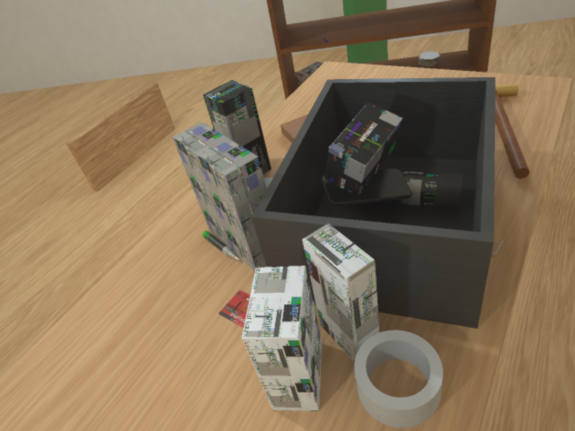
Prompt: What's the depth of the box at [238, 118] in this frame? Use meters. Roughly is fine.
Response: ~0.86 meters

Prompt: How far apart, point to point, are the box at [238, 118] and the hammer at [508, 132]? Use meters. Roughly is fine.
Response: ~0.53 meters

Prompt: Depth to the spot at pixel [406, 425], please. Use meters. Roughly is fine.
Response: ~0.53 meters

Prompt: How far is the spot at pixel [406, 425] from the spot at pixel [382, 274]? Use meters. Roughly is fine.
Response: ~0.18 meters

Prompt: Please estimate how far the spot at pixel [413, 403] lies from the spot at pixel [115, 299]. Use meters. Roughly is fine.
Response: ~0.52 meters

Prompt: nearer the camera? the hammer at [508, 132] or the spot at pixel [436, 272]
Response: the spot at pixel [436, 272]

Prompt: What's the depth of the spot at pixel [413, 403] in this frame? Use meters. Roughly is fine.
Response: ~0.51 meters

